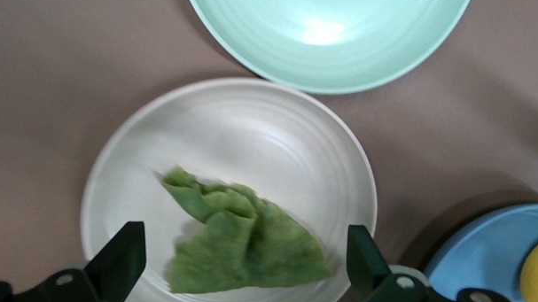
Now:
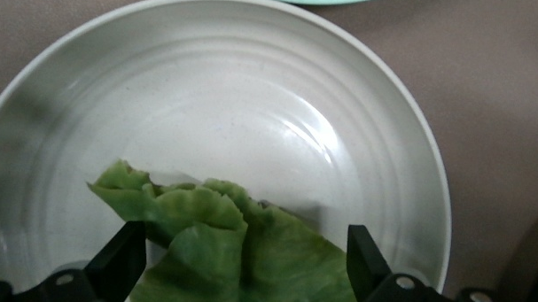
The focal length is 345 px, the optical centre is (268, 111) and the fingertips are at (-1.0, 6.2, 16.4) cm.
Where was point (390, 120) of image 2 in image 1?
[349, 158]
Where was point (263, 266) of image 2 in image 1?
[261, 238]
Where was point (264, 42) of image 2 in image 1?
[279, 105]
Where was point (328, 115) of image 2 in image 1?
[312, 150]
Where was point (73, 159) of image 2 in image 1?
[149, 162]
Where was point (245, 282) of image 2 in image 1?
[249, 247]
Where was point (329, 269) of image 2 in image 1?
[300, 244]
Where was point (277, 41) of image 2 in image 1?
[287, 105]
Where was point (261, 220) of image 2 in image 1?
[263, 211]
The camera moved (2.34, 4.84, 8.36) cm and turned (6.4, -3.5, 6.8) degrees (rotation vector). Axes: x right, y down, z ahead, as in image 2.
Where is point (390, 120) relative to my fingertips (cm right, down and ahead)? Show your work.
Match in image 1: (349, 158)
Lens distortion: small
Corrected for the turn = (349, 158) rotated by (-6.4, 3.5, -6.8) degrees = (381, 187)
Disparity in y = 187 - 120 = 67 px
Pixels from centre = 187 - 111 = 76 px
Depth = (focal length * move down - pixels from centre * move ahead) / disparity = (345 * 4.84 - 76 * 8.36) / 67 = (1669.8 - 635.36) / 67 = 1034.44 / 67 = 15.4 cm
Right of the camera = (x - centre x) * depth / focal length = (390 - 268) * 15.4 / 345 = 5.4 cm
Down from the camera = (y - centre y) * depth / focal length = (120 - 111) * 15.4 / 345 = 0.4 cm
From the fingertips = (right, down, depth) - fingertips = (5.4, 0.4, 15.4) - (-1.0, 6.2, 16.4) = (6.4, -5.8, -1.0) cm
Between the fingers? no
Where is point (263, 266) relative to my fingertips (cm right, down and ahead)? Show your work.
Match in image 1: (261, 238)
Lens distortion: small
Corrected for the turn = (261, 238) rotated by (-6.4, 3.5, -6.8) degrees = (300, 283)
Disparity in x = 300 - 263 = 37 px
Pixels from centre = 300 - 268 = 32 px
Depth = (focal length * move right - pixels from centre * move ahead) / disparity = (345 * 2.34 - 32 * 8.36) / 37 = (807.3 - 267.52) / 37 = 539.78 / 37 = 14.6 cm
Right of the camera = (x - centre x) * depth / focal length = (263 - 268) * 14.6 / 345 = -0.2 cm
Down from the camera = (y - centre y) * depth / focal length = (266 - 111) * 14.6 / 345 = 6.6 cm
From the fingertips = (right, down, depth) - fingertips = (-0.2, 6.6, 14.6) - (-1.0, 6.2, 16.4) = (0.8, 0.4, -1.8) cm
Between the fingers? yes
